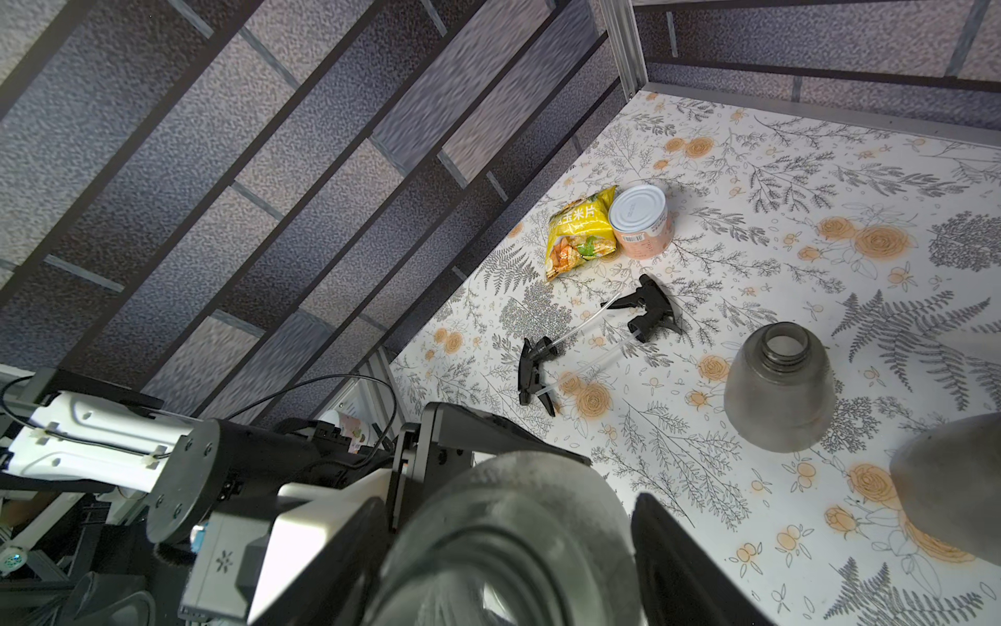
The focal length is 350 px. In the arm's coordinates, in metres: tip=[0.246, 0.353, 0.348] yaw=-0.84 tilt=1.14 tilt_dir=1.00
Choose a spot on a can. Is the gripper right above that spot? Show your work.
Can: pixel (642, 223)
Spot straight below the gripper: (683, 562)
Error right in the image ~ 0.049 m, ignoring height (the point only appears left of the landing spot because of the viewpoint)
Error up in the image ~ 0.343 m
Image right, in the arm's axes = (cos(yaw), sin(yaw)) = (cos(-0.84), sin(-0.84)) = (0.667, -0.745)
Image up, in the arm's axes = (-sin(yaw), cos(yaw)) = (0.745, 0.667)
Move = error right * image right + error up * image up = 0.049 * (0.667, -0.745) + 0.343 * (0.745, 0.667) = (0.288, 0.192) m
New position = tip + move = (0.246, 0.353) + (0.288, 0.192) = (0.534, 0.545) m
Length of the move = sqrt(0.288**2 + 0.192**2) = 0.346 m
Lined up (within 0.02 m)? 0.346 >= 0.02, so no
